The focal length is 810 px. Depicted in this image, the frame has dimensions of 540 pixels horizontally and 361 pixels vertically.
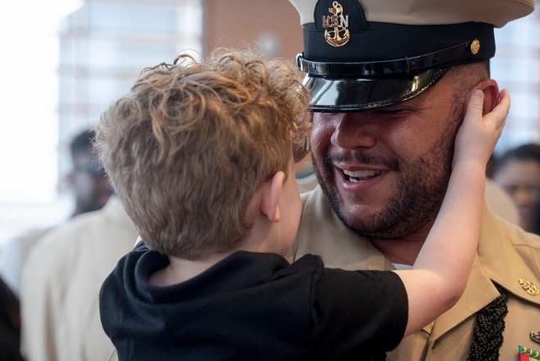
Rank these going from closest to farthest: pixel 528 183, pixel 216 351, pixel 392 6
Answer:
pixel 216 351 < pixel 392 6 < pixel 528 183

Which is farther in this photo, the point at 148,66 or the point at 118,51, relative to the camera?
the point at 118,51

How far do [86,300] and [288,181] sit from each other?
163 centimetres

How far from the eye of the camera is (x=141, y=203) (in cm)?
117

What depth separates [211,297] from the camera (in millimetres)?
1132

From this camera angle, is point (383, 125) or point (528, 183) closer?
point (383, 125)

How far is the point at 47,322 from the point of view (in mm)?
2807

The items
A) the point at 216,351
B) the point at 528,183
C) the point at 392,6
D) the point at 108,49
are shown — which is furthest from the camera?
the point at 108,49

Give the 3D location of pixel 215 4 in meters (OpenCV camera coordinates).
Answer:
(-0.50, -1.61, 7.51)

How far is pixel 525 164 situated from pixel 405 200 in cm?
274

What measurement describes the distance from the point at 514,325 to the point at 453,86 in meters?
0.46

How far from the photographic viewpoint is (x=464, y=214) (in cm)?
136

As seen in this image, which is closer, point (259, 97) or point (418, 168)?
point (259, 97)

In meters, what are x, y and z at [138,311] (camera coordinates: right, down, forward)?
(-0.19, 0.19, 1.19)

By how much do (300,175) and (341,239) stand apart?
1627 mm

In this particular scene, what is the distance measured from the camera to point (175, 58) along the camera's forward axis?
1289 mm

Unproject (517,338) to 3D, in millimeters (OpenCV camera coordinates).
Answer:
(451, 288, 1494)

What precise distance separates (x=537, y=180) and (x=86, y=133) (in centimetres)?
221

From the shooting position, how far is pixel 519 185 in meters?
4.01

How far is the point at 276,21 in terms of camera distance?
7.46 m

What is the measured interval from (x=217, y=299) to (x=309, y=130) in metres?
0.35

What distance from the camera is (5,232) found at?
7423 millimetres

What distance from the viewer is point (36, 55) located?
7372 mm
